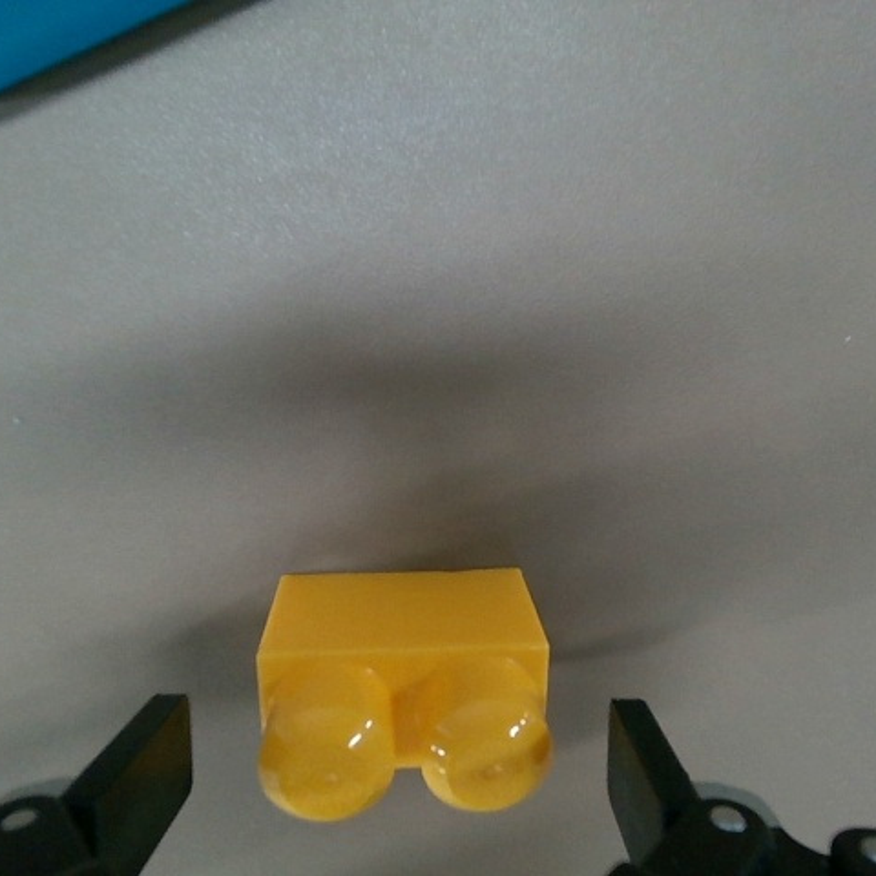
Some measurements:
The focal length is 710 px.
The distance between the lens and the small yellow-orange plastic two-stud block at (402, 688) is 0.150 m.
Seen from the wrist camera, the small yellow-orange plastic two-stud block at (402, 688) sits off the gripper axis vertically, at 0.012 m up.
